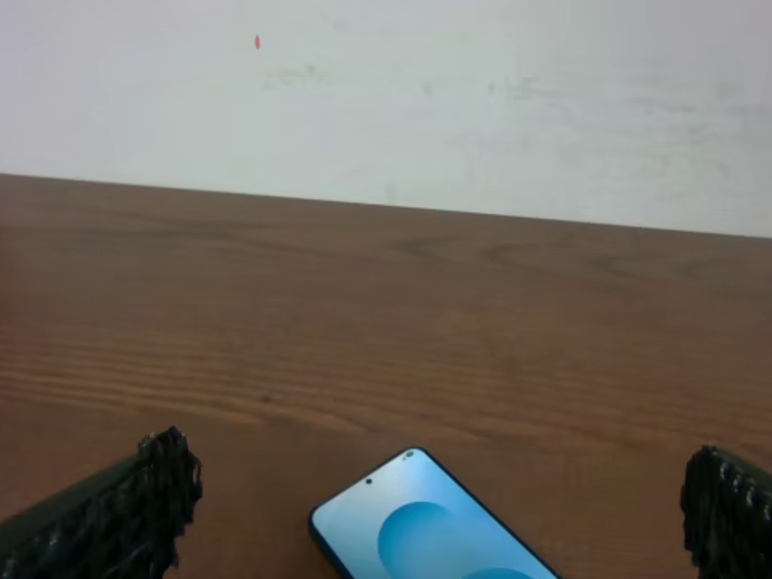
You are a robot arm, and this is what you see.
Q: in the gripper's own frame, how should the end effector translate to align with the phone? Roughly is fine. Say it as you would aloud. two centimetres to the left, fifteen centimetres down
